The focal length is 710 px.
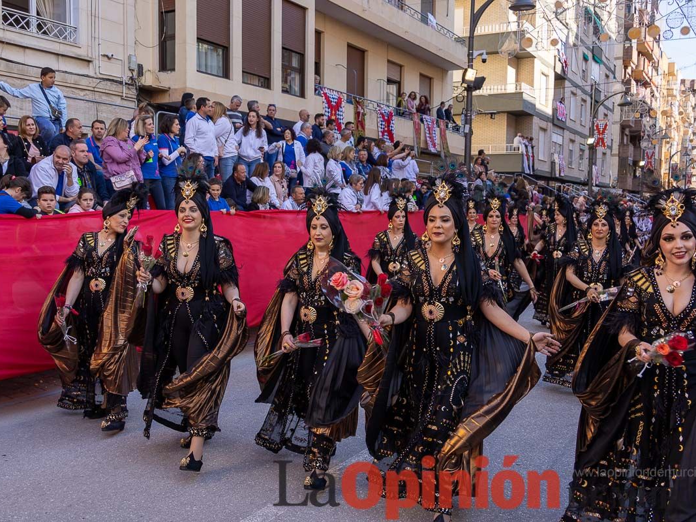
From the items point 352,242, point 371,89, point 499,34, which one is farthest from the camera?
point 499,34

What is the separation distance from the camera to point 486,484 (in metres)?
4.79

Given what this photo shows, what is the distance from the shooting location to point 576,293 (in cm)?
791

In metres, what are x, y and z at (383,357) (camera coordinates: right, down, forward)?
(0.23, 0.63, 4.61)

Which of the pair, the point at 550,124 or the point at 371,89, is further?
the point at 550,124

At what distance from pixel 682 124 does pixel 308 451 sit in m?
68.0

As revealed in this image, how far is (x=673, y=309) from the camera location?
3.99 meters

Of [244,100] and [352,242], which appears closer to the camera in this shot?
[352,242]

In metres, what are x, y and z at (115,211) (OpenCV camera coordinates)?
(-2.05, -0.44, 6.21)

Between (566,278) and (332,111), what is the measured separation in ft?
40.9

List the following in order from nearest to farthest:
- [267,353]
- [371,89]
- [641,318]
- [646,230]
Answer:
[641,318] → [267,353] → [646,230] → [371,89]

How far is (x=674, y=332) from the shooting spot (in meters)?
3.94

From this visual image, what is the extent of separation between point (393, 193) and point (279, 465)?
4.44 meters

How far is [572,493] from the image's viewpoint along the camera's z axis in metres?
4.17

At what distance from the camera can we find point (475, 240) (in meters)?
8.90

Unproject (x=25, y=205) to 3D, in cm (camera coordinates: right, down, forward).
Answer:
(-327, -56, 714)

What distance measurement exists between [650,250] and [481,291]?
1.02m

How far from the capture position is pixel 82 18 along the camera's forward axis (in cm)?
1314

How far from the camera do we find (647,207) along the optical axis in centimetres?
436

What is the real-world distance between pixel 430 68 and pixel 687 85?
43.5 m

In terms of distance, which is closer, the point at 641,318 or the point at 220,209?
the point at 641,318

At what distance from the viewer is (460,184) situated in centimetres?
467

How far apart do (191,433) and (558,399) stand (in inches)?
152
